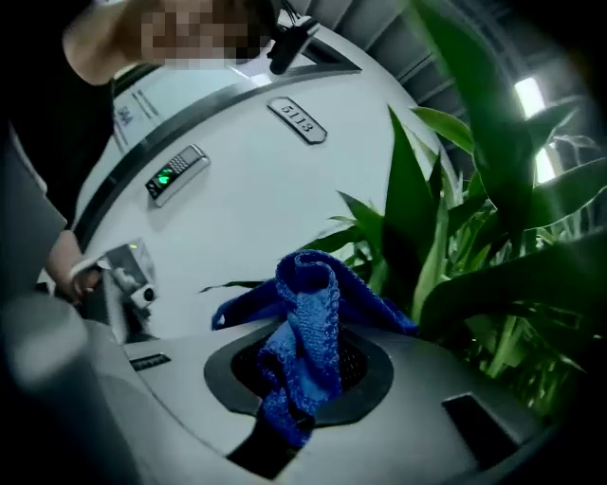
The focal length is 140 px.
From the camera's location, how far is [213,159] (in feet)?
1.072

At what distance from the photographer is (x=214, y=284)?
1.117 feet

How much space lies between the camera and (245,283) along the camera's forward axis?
36.7cm

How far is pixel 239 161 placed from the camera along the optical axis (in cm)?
35.0

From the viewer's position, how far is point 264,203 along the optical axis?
378mm

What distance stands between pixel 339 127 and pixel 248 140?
0.334m

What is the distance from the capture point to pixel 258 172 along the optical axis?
0.369m

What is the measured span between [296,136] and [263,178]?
0.602 feet

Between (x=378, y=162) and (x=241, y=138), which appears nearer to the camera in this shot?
(x=241, y=138)

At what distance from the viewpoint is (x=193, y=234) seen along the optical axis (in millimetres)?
321

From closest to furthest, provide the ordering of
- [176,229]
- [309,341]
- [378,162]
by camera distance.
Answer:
1. [309,341]
2. [176,229]
3. [378,162]

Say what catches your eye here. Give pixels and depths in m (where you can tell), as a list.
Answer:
- plant (492, 247)
- cloth (308, 322)
- number plate (296, 119): 0.391 m

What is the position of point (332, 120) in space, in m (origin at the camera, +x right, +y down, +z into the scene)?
(0.102, -0.453, 0.433)

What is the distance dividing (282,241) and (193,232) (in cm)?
24.3

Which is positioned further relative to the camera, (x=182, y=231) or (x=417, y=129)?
(x=417, y=129)

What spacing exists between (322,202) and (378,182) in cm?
27.7

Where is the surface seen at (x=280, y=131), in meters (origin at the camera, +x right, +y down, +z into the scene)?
(-0.077, -0.349, 0.380)

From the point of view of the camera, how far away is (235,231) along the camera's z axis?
0.357 metres
